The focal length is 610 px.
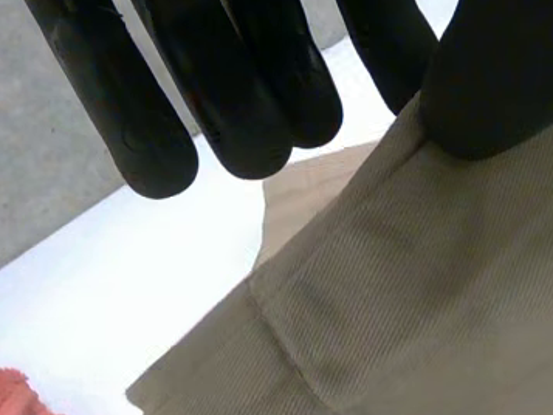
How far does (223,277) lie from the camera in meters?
0.38

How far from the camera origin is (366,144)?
1.355 ft

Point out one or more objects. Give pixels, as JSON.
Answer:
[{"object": "khaki fabric", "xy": [521, 387]}]

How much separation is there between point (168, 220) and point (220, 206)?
56mm

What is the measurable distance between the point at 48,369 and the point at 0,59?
13.13 inches

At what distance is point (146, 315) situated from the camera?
388mm

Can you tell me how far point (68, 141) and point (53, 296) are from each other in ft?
0.66

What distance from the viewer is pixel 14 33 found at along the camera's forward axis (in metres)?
0.59

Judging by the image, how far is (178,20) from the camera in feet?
0.41

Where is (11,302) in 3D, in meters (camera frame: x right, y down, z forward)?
(-0.221, 0.079, 0.529)

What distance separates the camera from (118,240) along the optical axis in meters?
0.53

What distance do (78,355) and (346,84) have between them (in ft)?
1.12

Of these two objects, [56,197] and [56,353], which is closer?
[56,353]

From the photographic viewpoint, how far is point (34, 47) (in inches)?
23.60

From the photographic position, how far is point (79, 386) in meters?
0.36

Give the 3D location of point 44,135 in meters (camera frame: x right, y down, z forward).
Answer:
(-0.231, -0.073, 0.620)
